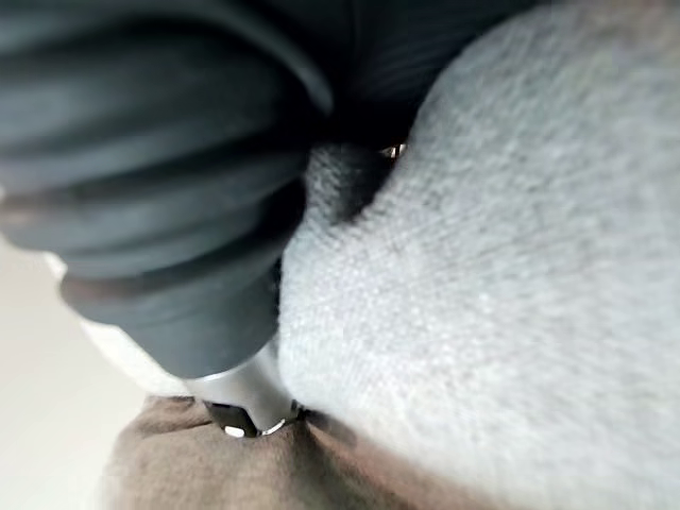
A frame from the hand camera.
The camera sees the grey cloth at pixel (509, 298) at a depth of 5.2 cm.
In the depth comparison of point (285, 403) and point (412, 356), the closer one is point (412, 356).
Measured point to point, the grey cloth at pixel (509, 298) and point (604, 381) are 1.6 cm apart.
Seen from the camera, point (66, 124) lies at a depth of 3.5 cm.
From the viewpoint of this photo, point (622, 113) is 3.1 cm away.
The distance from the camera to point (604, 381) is 4.4 cm.
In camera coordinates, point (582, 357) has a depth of 4.6 cm.
